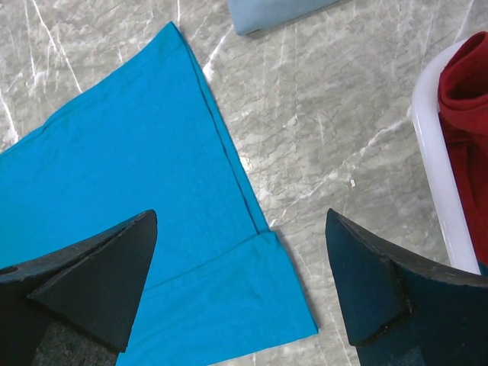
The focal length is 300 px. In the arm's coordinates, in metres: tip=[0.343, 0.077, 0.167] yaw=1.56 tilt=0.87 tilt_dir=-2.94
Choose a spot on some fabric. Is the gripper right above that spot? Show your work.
Fabric: at (141, 142)
Where the gripper would land: (284, 195)
Offset right in the image: about -0.159 m
Offset up in the image: about 0.056 m
Image right, in the arm's axes = (cos(yaw), sin(yaw)) = (cos(1.56), sin(1.56)) = (0.011, 1.000)
Image up, in the arm's axes = (-sin(yaw), cos(yaw)) = (-1.000, 0.011)
Move = offset right * image right + offset up * image up = -0.159 * (0.011, 1.000) + 0.056 * (-1.000, 0.011) = (-0.058, -0.158) m
Goal = tip + move = (0.343, 0.077) + (-0.058, -0.158) = (0.285, -0.081) m
Distance to move = sqrt((-0.058)^2 + (-0.158)^2) = 0.168 m
Lined up (within 0.02 m)? 0.168 >= 0.02, so no
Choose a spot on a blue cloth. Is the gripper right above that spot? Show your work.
Blue cloth: at (252, 15)
Where the gripper would land: (284, 195)
Offset right in the image: about -0.026 m
Offset up in the image: about 0.167 m
Image right, in the arm's axes = (cos(yaw), sin(yaw)) = (cos(1.56), sin(1.56)) = (0.011, 1.000)
Image up, in the arm's axes = (-sin(yaw), cos(yaw)) = (-1.000, 0.011)
Move = offset right * image right + offset up * image up = -0.026 * (0.011, 1.000) + 0.167 * (-1.000, 0.011) = (-0.167, -0.024) m
Goal = tip + move = (0.343, 0.077) + (-0.167, -0.024) = (0.176, 0.053) m
Distance to move = sqrt((-0.167)^2 + (-0.024)^2) = 0.169 m
Lined up (within 0.02 m)? 0.169 >= 0.02, so no
